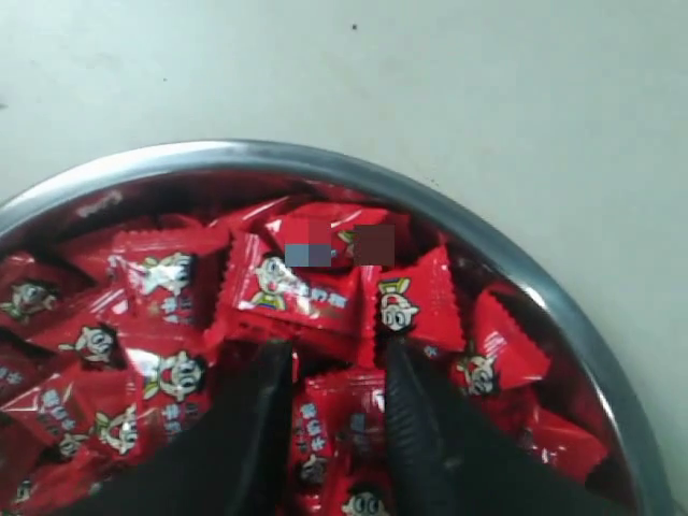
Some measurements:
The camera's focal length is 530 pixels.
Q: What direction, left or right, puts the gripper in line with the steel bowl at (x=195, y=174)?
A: Confirmed: left.
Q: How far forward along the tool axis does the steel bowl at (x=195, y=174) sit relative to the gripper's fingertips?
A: 4.1 cm from the fingertips.
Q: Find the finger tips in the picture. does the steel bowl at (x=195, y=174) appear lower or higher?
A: In the picture, the steel bowl at (x=195, y=174) appears higher than the finger tips.
